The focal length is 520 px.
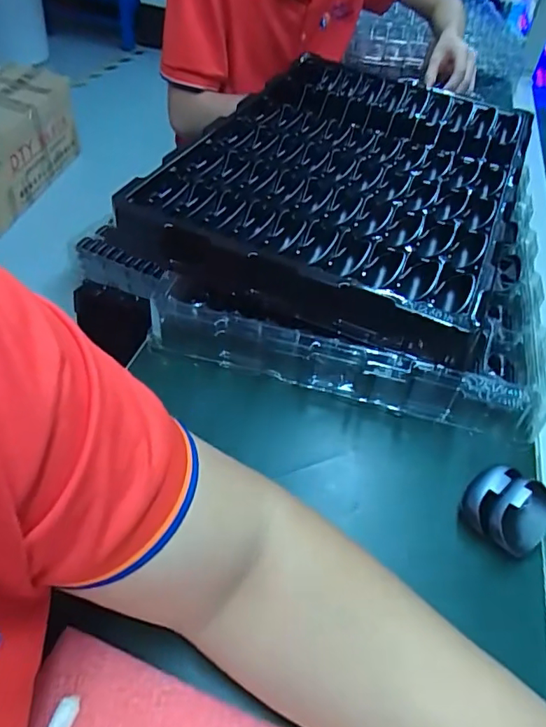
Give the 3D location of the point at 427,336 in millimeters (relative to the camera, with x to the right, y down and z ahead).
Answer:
(121, -21, 403)

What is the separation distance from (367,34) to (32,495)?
1.098 meters

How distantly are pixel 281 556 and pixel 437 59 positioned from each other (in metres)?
0.884

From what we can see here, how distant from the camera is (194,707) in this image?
0.285 metres

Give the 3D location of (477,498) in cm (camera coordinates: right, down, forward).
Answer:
(14.2, 9.4, 36.3)

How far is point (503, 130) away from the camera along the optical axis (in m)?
0.660

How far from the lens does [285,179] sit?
0.529 meters

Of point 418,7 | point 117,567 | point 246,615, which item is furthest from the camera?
point 418,7

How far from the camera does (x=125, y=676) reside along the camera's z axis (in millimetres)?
293

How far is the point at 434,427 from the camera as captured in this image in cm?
42.6

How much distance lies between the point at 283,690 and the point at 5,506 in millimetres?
188

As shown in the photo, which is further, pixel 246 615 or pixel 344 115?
pixel 344 115

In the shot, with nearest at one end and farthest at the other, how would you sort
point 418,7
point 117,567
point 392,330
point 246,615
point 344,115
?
point 117,567
point 246,615
point 392,330
point 344,115
point 418,7

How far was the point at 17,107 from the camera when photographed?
184.7 centimetres

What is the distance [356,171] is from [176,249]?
0.754 ft

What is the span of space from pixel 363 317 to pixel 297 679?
9.88 inches

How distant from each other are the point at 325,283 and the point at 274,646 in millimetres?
250

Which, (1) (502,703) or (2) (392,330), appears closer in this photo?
(1) (502,703)

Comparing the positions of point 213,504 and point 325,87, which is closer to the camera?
point 213,504

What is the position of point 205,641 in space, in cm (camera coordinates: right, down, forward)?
(-3.6, 15.0, 29.0)

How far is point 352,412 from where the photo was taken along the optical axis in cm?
44.1

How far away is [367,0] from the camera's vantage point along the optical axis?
0.944 meters

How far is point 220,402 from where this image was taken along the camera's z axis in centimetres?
47.1
